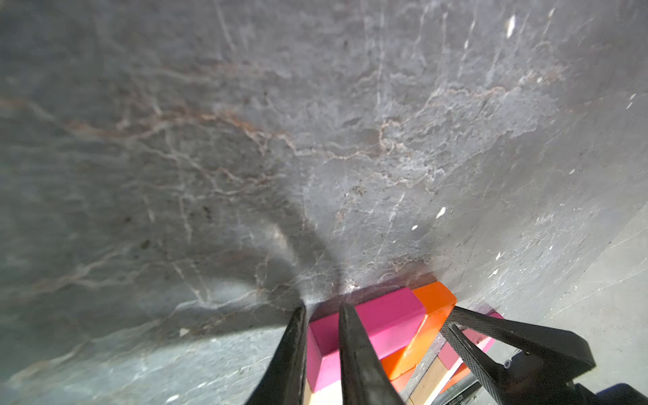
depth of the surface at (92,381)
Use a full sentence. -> The surface at (92,381) appears at a camera distance of 6.5 centimeters.
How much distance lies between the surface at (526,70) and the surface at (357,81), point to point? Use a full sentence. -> Taking depth into account, the surface at (526,70) and the surface at (357,81) are 7.7 centimeters apart.
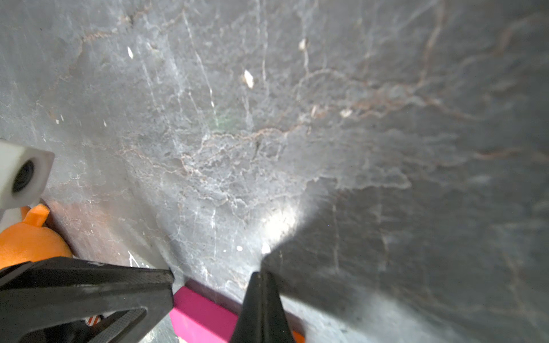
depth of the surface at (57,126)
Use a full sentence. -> The surface at (57,126) appears at a camera distance of 17.1 centimeters.
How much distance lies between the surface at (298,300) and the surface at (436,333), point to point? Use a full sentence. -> Taking depth into account, the surface at (298,300) and the surface at (436,333) are 5.0 centimeters apart.
